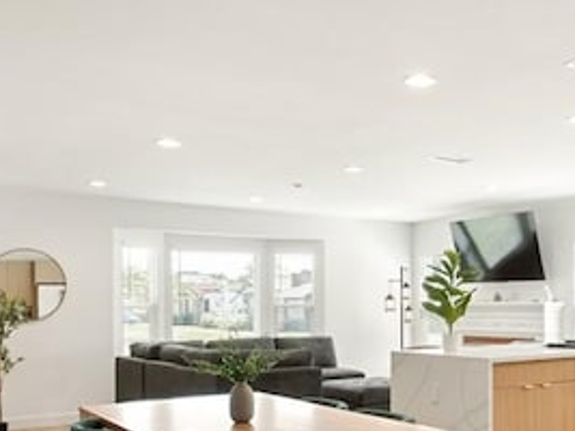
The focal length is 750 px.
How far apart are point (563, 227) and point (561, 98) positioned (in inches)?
172

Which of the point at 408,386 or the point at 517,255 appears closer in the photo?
the point at 408,386

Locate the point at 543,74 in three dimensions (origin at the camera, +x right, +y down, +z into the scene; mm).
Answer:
(1348, -743, 3855)

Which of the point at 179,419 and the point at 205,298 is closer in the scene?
the point at 179,419

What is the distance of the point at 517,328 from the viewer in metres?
8.65

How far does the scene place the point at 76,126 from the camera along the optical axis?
543 centimetres

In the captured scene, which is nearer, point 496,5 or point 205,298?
point 496,5

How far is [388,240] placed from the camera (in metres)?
10.6

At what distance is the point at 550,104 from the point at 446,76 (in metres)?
0.88

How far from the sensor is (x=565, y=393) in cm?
492

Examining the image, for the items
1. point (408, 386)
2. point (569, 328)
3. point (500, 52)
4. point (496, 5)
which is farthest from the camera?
point (569, 328)

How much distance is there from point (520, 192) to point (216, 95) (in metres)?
4.51

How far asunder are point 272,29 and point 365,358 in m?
7.51

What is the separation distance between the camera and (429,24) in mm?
3256

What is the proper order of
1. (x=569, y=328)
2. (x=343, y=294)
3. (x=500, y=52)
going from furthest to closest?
(x=343, y=294)
(x=569, y=328)
(x=500, y=52)

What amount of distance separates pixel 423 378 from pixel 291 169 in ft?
7.96

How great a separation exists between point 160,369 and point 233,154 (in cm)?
211

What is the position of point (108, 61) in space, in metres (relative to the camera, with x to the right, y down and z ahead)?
(-0.84, -0.73, 3.97)

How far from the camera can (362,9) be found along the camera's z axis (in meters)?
3.14

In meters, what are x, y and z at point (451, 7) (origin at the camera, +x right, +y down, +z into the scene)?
(0.67, -0.84, 3.06)

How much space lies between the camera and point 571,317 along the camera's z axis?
8028 mm

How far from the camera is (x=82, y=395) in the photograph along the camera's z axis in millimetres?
8373

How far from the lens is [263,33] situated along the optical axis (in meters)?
3.47
